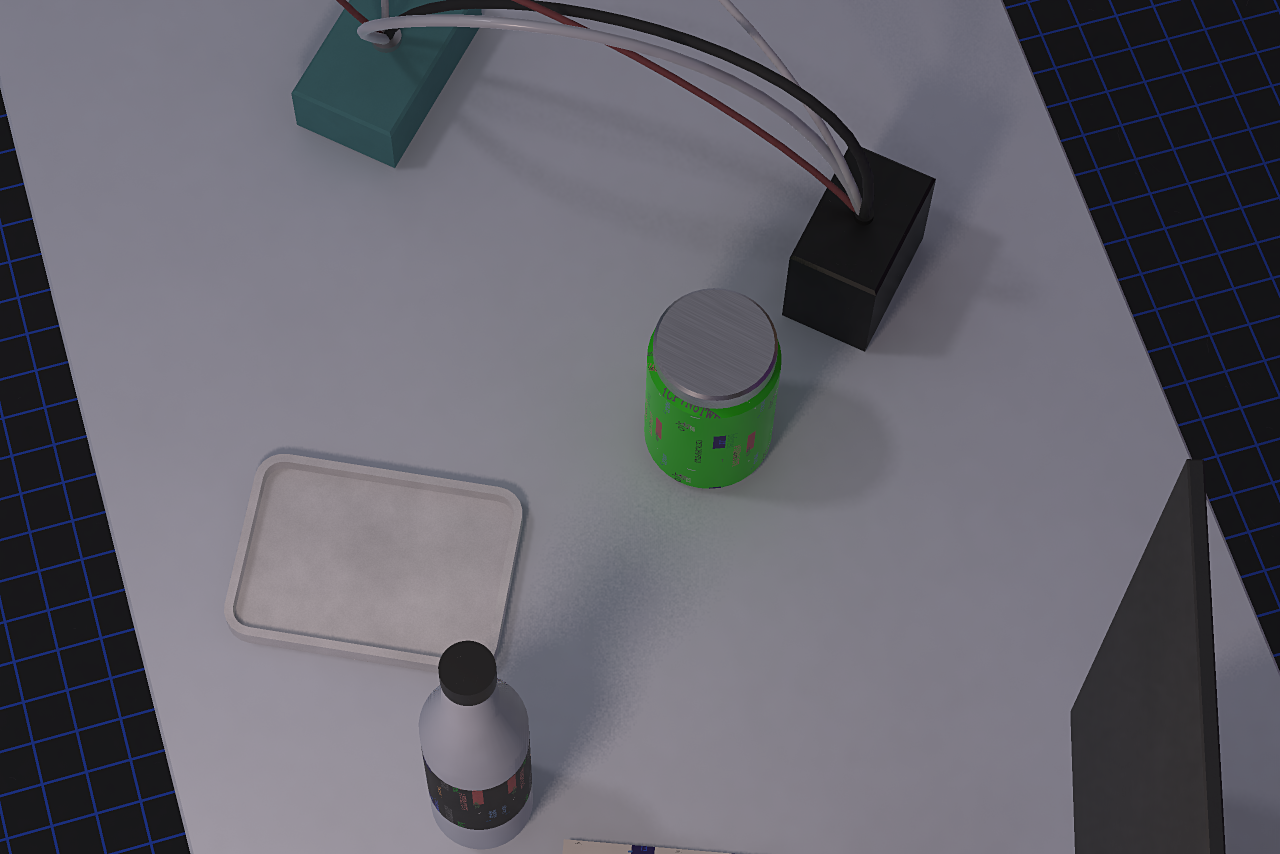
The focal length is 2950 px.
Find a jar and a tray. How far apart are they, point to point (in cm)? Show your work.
Jar: pixel (711, 388), depth ≈ 170.3 cm
Tray: pixel (371, 562), depth ≈ 179.2 cm
Gap across the image ≈ 22.9 cm
Depth gap = 179.2 - 170.3 = 8.9 cm
Distance = √(gap across the image² + depth gap²) = √(22.9² + 8.9²) = 24.6 cm
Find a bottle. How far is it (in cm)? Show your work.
Position in the image: (476, 750)
Edge pixels: (421, 748), (529, 741)
Span in the image = √((529 - 421)² + (748 - 741)²) = 108 px
Physical span ≈ 5.8 cm
Distance from the camera = focal length × physical span / span in the image = 2950 × 5.8 / 108 = 158.4 cm
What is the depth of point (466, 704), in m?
1.531
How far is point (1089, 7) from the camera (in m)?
2.942
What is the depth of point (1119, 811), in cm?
150.1
